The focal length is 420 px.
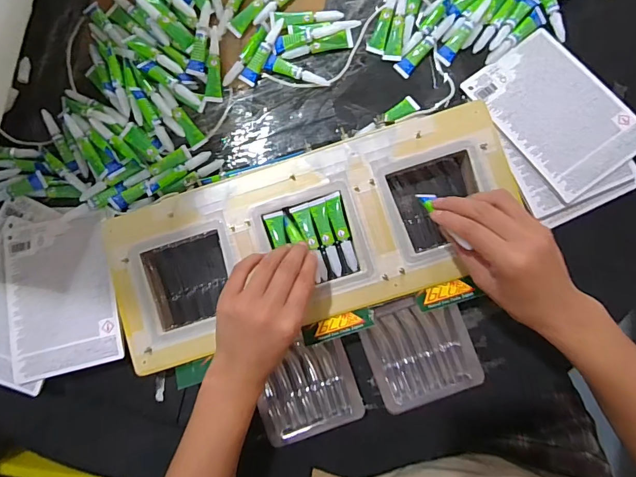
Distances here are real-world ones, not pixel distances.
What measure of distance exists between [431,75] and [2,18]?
1.374 ft

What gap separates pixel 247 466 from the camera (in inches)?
18.58

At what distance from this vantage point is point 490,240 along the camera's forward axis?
337 millimetres

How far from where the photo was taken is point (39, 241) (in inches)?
18.11

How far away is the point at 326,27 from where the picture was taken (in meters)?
0.456

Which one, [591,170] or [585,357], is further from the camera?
[591,170]

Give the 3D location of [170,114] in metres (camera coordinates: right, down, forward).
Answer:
(-0.168, -0.142, 0.462)

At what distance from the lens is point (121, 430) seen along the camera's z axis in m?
0.483

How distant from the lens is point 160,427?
47.4 centimetres

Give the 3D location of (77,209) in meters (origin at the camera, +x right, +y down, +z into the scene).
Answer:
(-0.270, -0.033, 0.457)

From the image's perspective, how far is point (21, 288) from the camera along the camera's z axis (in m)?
0.448

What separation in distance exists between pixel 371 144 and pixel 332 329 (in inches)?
7.60

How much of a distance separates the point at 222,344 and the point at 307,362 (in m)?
0.118

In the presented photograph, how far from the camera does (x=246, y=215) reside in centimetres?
43.2

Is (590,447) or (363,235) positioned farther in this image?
(590,447)

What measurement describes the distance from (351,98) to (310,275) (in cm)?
22.2

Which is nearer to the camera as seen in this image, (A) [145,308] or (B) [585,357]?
(B) [585,357]

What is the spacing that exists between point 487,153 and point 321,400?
1.016 ft

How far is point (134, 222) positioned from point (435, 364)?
34.7 cm

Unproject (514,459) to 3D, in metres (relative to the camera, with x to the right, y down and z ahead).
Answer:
(0.202, 0.227, 0.451)

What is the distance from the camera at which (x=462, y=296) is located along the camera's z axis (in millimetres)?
419
